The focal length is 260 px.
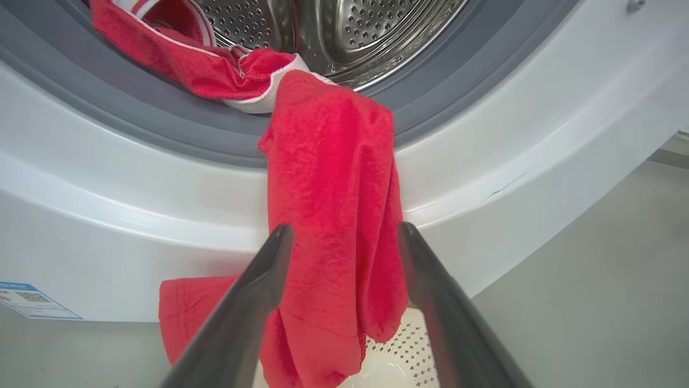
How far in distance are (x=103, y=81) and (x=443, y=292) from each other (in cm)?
21.6

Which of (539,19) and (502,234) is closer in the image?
(539,19)

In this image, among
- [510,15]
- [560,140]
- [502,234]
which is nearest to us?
[510,15]

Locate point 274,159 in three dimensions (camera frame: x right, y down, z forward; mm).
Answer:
(-46, -32, 168)

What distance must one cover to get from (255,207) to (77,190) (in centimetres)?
13.4

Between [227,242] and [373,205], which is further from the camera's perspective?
[227,242]

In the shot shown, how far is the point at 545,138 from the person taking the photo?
187mm

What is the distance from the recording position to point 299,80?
0.189 meters

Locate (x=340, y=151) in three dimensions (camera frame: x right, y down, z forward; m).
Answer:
(-0.003, -0.037, 0.166)

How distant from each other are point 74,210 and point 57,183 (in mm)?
23

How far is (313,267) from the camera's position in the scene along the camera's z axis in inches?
7.12

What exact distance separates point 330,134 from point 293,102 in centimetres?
3.3

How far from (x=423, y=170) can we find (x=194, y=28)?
0.795 feet

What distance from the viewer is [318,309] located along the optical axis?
7.50 inches

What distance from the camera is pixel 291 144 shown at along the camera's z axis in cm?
16.5

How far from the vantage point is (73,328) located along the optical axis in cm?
35.4

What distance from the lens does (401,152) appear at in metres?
0.200

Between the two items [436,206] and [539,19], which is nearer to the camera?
[539,19]

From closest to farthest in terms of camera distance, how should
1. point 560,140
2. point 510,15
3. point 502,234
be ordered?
1. point 510,15
2. point 560,140
3. point 502,234

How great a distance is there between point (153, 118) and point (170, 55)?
49mm

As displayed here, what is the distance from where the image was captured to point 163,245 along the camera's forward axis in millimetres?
234

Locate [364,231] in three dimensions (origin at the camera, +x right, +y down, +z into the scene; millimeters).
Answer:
(12, 15, 178)

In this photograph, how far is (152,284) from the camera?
0.291 m
